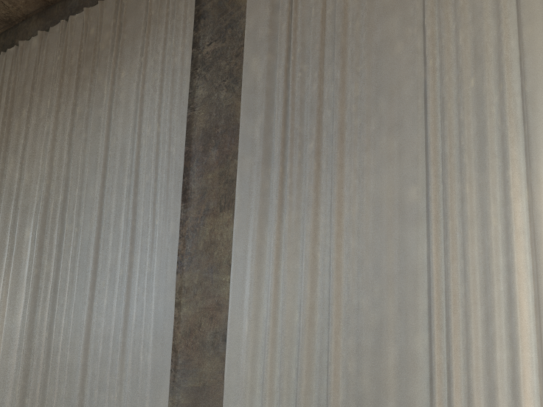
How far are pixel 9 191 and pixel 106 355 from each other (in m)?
4.11

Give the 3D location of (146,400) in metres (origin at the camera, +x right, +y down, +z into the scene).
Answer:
(-1.60, 2.50, 8.06)

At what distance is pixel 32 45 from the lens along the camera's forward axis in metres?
12.4

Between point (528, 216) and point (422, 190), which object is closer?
point (528, 216)

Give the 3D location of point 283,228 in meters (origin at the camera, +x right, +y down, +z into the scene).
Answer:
(0.14, 0.30, 7.72)

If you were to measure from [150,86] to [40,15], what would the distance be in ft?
13.8

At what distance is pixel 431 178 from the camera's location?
6.70m

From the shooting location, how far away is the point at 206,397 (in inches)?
304

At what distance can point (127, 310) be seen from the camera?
877cm

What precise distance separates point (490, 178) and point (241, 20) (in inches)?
183

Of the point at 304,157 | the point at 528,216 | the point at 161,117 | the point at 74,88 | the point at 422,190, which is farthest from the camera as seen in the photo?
the point at 74,88

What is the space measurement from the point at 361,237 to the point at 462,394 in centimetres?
201

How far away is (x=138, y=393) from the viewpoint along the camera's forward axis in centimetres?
818

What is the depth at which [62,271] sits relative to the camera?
9.82m

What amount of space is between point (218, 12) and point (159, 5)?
115cm

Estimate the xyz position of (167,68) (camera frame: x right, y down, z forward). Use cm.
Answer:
(-150, -192, 988)

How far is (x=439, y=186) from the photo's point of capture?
22.0ft

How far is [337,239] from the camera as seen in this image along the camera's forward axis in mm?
7140

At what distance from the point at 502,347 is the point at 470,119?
2.39 meters

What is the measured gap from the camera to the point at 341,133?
7612mm

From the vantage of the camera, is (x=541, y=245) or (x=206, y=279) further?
(x=206, y=279)

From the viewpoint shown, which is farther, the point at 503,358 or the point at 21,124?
the point at 21,124

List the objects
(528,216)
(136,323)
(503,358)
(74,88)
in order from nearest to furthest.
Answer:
(503,358)
(528,216)
(136,323)
(74,88)
